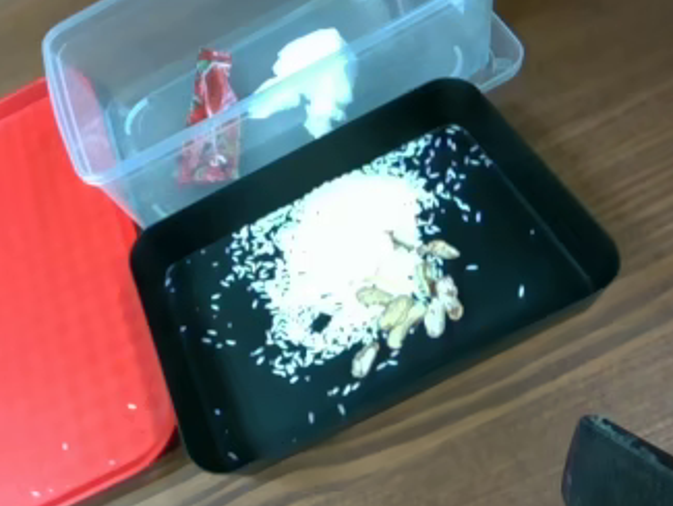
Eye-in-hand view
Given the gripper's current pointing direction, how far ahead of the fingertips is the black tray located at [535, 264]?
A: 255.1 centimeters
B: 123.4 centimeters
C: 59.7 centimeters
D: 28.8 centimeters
D
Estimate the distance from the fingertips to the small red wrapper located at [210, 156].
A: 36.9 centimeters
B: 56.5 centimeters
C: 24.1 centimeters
A
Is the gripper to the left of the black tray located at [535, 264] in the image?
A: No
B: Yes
B
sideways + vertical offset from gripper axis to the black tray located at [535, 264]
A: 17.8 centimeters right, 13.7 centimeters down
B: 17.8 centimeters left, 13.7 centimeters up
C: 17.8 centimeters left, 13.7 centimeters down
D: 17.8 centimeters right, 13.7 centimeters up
A
